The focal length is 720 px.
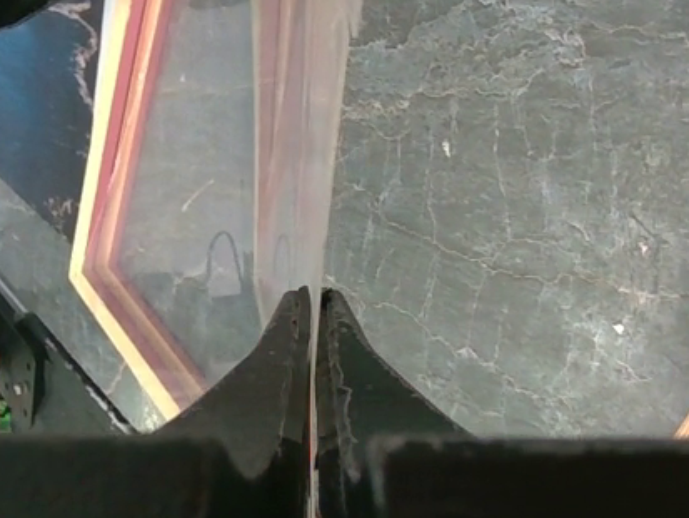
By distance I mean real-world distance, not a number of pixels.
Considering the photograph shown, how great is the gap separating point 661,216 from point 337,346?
0.123 metres

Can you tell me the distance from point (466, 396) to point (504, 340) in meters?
0.027

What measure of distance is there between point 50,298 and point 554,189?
15.85 inches

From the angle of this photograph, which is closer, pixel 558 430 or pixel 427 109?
pixel 558 430

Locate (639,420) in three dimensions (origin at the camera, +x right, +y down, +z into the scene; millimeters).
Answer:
(82, 45, 205)

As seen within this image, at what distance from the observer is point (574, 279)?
0.215 m

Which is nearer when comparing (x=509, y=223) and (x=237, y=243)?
(x=509, y=223)

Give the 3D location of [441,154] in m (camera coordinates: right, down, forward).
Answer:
(0.033, -0.036, 0.245)

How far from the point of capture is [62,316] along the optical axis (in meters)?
0.495

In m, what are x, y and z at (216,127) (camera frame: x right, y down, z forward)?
(-0.061, -0.063, 0.339)

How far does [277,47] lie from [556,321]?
0.163m

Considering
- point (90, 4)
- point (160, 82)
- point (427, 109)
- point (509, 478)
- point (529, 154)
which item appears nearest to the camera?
point (509, 478)

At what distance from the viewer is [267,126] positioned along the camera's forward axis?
0.310 metres

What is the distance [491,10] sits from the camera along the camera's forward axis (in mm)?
224

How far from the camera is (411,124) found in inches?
9.96

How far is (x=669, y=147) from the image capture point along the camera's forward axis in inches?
7.51

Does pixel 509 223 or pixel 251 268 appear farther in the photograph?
pixel 251 268

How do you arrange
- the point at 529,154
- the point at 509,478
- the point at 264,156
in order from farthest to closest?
the point at 264,156
the point at 529,154
the point at 509,478

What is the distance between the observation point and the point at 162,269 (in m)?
0.389

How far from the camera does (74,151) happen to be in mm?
448

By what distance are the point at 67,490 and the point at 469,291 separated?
217 mm

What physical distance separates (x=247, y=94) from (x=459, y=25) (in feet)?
0.384

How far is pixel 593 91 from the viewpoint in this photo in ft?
0.668
